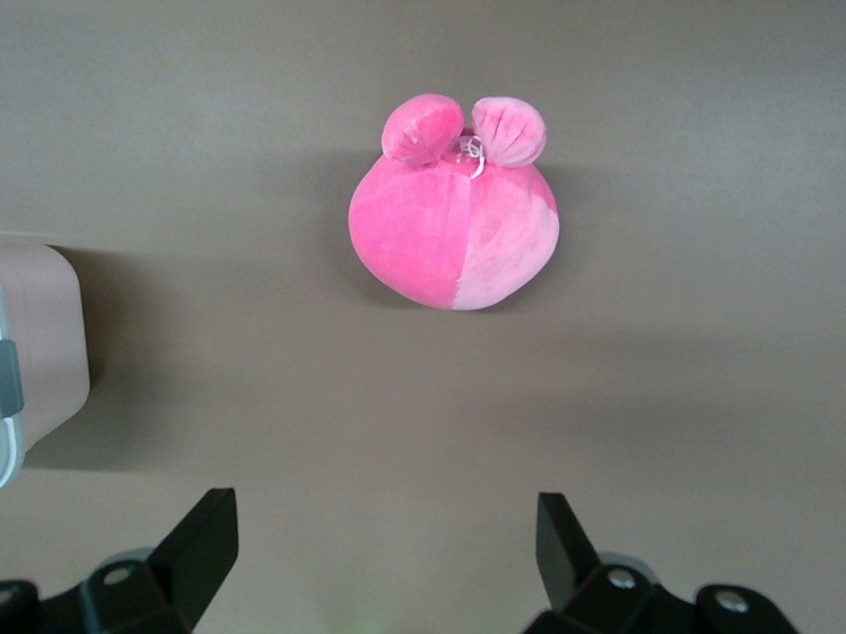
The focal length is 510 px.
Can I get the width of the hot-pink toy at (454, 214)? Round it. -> Approx. 17 centimeters.
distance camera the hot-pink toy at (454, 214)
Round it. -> Approx. 39 centimeters.
